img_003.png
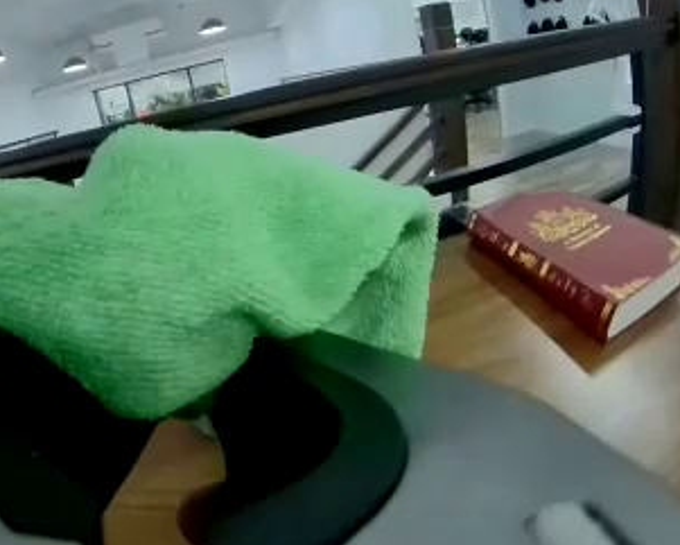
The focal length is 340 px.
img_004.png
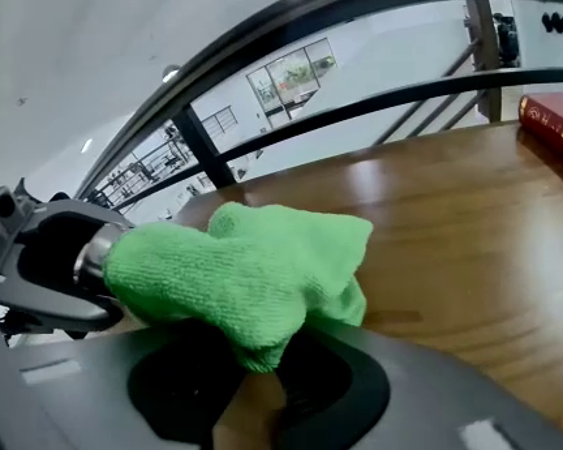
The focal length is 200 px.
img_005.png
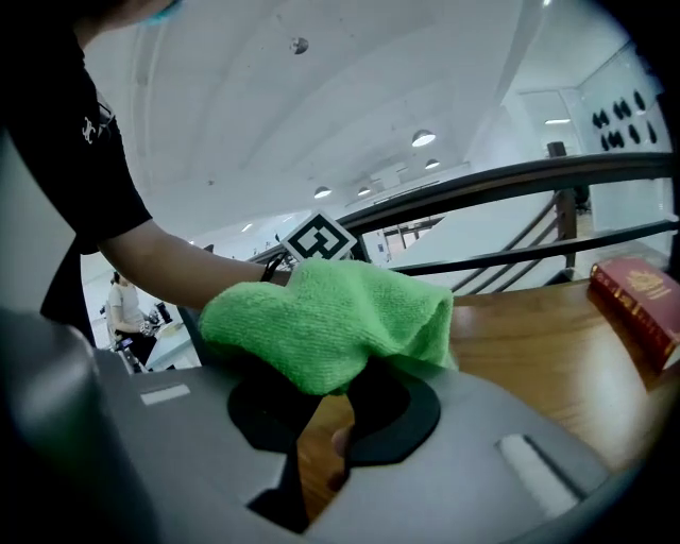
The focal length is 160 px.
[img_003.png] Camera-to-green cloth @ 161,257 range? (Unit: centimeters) approx. 6.5 cm
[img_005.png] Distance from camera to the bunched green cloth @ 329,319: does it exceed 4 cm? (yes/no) yes
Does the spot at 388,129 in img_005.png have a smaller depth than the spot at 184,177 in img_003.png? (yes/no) no
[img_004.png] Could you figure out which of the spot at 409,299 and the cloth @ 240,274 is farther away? the spot at 409,299
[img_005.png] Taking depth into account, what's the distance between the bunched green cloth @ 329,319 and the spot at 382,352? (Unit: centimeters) approx. 3.1 cm
